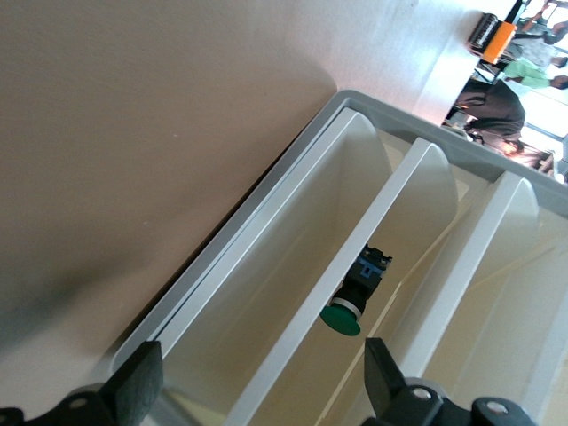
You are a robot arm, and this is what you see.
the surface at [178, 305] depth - 22.2 cm
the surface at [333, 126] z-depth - 27.4 cm
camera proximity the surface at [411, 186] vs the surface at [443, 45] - the surface at [411, 186]
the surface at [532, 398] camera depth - 21.8 cm
